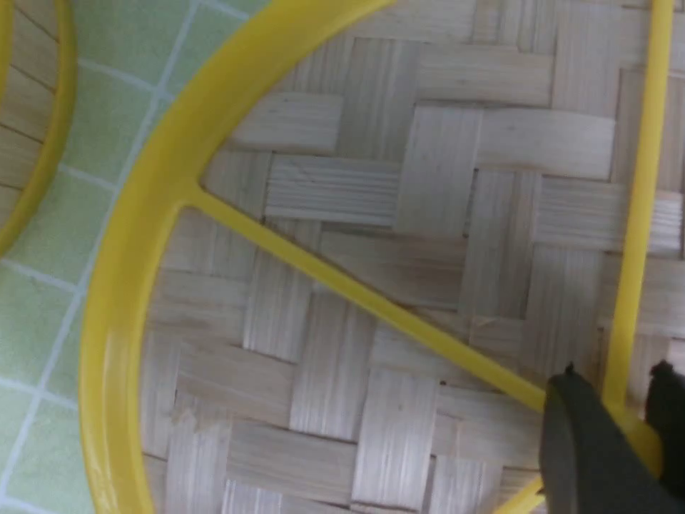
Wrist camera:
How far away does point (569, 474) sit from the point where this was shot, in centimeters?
9 cm
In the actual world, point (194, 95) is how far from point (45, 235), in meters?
0.11 m
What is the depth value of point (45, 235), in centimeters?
25 cm
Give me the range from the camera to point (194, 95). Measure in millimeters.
170 mm
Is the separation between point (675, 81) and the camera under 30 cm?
Yes
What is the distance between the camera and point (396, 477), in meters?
0.15 m
